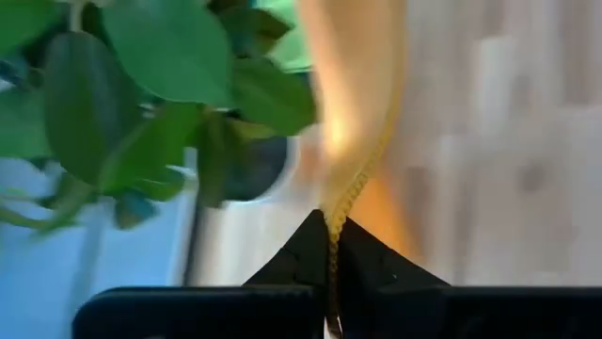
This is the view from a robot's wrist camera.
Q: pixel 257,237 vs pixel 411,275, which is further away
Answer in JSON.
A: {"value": "pixel 257,237"}
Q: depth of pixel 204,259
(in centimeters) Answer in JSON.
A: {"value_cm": 51.2}
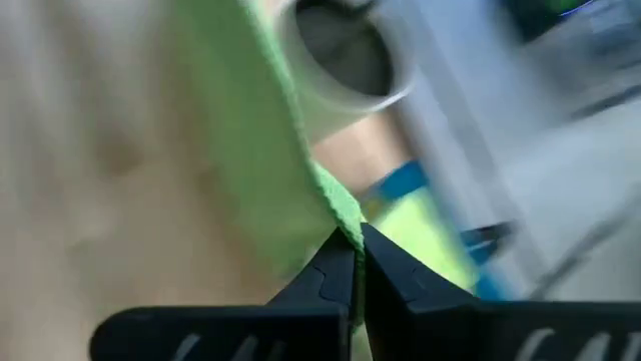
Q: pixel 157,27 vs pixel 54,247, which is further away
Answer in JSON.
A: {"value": "pixel 157,27"}
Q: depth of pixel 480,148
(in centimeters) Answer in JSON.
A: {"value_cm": 193.4}
